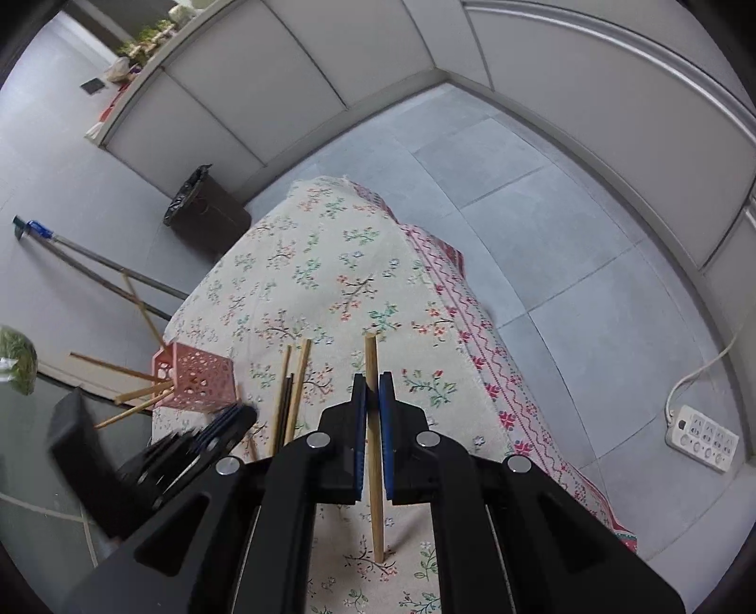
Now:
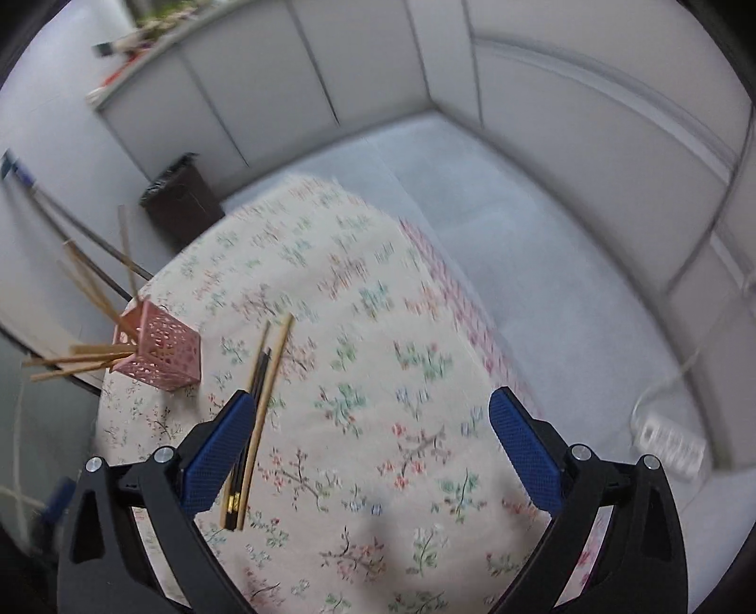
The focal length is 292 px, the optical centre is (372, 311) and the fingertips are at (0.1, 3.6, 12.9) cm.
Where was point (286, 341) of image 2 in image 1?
[306, 366]
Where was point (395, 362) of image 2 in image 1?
[403, 387]
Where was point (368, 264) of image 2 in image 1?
[376, 283]
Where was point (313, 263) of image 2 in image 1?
[324, 284]
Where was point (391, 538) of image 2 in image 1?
[401, 547]
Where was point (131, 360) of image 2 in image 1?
[171, 398]
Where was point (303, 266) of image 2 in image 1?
[314, 287]
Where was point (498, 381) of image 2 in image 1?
[503, 408]
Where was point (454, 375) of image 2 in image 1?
[458, 402]
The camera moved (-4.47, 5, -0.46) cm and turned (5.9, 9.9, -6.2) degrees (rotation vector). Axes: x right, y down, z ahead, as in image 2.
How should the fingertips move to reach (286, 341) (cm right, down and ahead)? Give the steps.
Same point in image 1: (306, 366)
Lens distortion: small
Corrected for the turn = (306, 366) rotated by (-5.9, -9.9, 6.2) degrees = (240, 391)
Parallax in y = 391 - 341 = 50 px
Pixels from centre = 391 - 311 = 80 px
Depth = (focal length · move down - pixels from centre · move ahead) / parallax = (292 · 5 - 80 · (-0.46)) / 50 = (1460 - (-36.8)) / 50 = 1496.8 / 50 = 29.9 cm
Right of the camera ≈ -9.2 cm
Down from the camera ≈ 3.2 cm
Offset = (right, down, depth) - fingertips = (-9.2, 3.2, 29.9) - (0.1, 3.6, 12.9) = (-9.3, -0.4, 17.0) cm
Between the fingers? no
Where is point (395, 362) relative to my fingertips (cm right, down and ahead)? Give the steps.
Same point in image 1: (403, 387)
Lens distortion: small
Corrected for the turn = (403, 387) rotated by (-5.9, -9.9, 6.2) degrees = (342, 420)
Parallax in y = 420 - 362 = 58 px
Pixels from centre = 420 - 311 = 109 px
Depth = (focal length · move down - pixels from centre · move ahead) / parallax = (292 · 5 - 109 · (-0.46)) / 58 = (1460 - (-50.14)) / 58 = 1510.14 / 58 = 26.0 cm
Right of the camera = (x - centre x) · depth / focal length = (395 - 372) · 26.0 / 292 = 2.0 cm
Down from the camera = (y - centre y) · depth / focal length = (362 - 311) · 26.0 / 292 = 4.5 cm
Offset = (right, down, depth) - fingertips = (2.0, 4.5, 26.0) - (0.1, 3.6, 12.9) = (1.9, 0.9, 13.1) cm
Between the fingers? no
